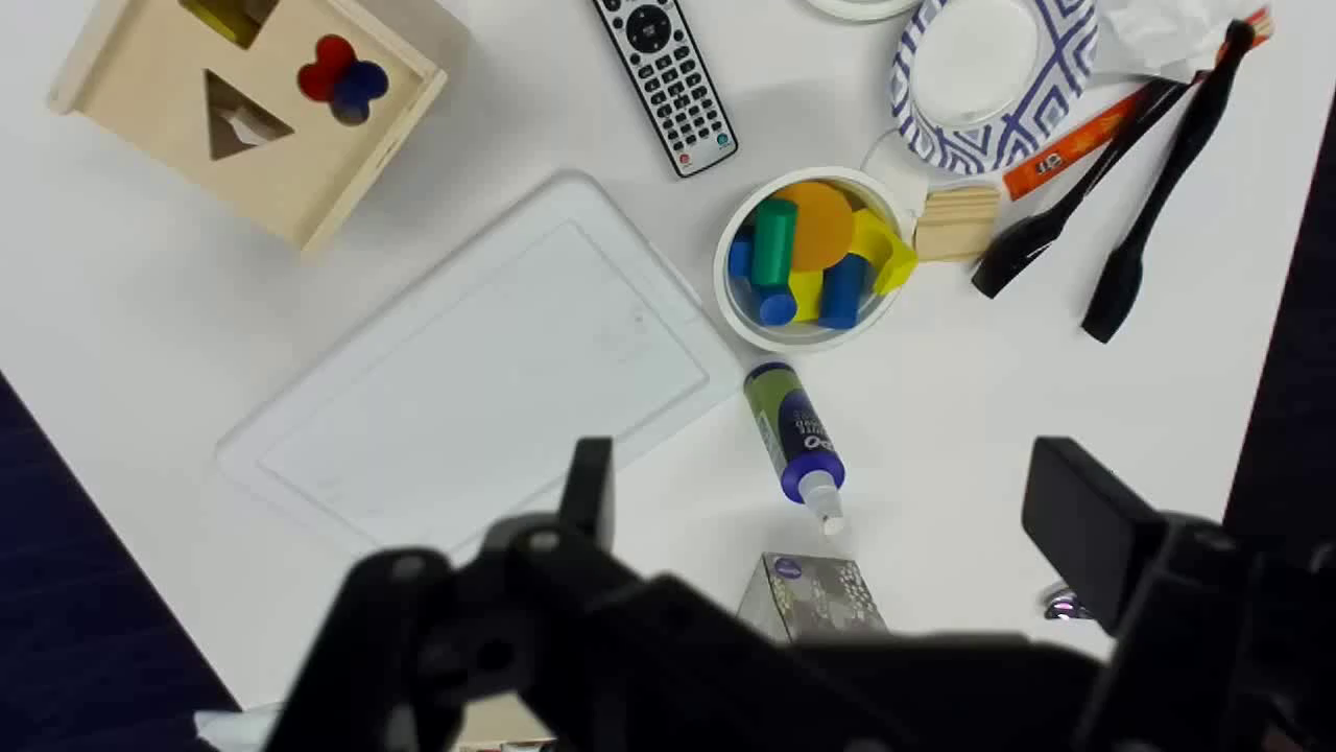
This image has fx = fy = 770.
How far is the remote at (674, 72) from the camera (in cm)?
53.5
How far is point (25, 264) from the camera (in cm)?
55.9
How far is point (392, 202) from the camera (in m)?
0.569
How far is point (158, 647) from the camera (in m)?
1.692
